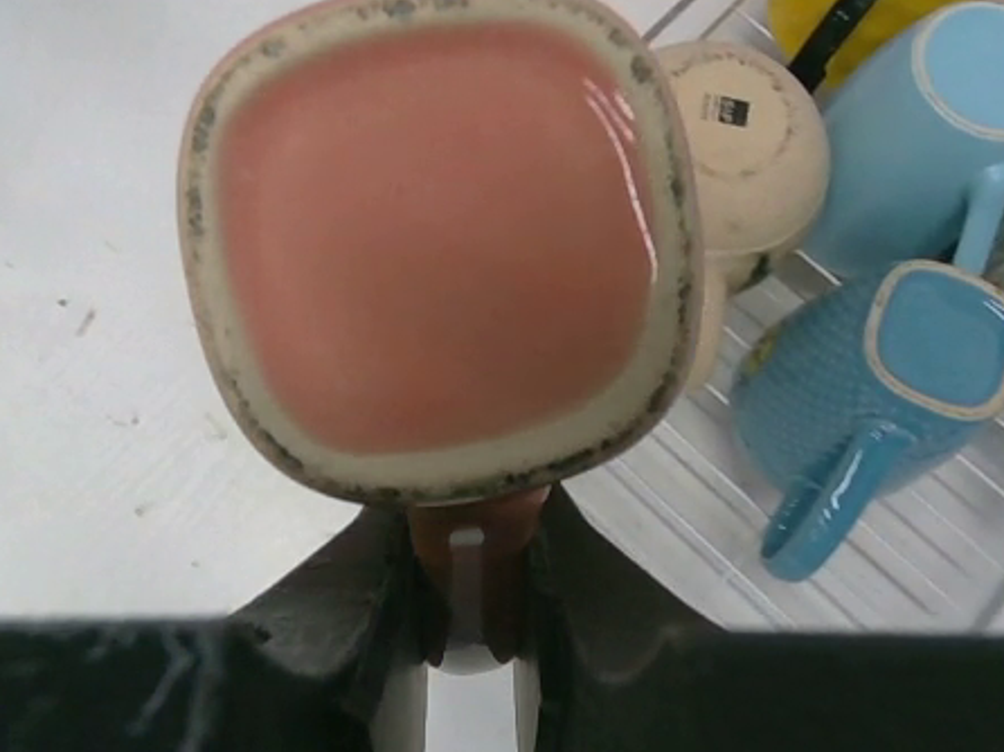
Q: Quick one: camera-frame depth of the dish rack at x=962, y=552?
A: ~40.4 centimeters
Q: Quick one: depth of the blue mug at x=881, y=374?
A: ~27.3 centimeters
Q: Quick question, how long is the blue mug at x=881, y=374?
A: ~10.9 centimeters
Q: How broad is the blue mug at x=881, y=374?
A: ~7.4 centimeters
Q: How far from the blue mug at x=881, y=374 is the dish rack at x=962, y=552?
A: ~18.4 centimeters
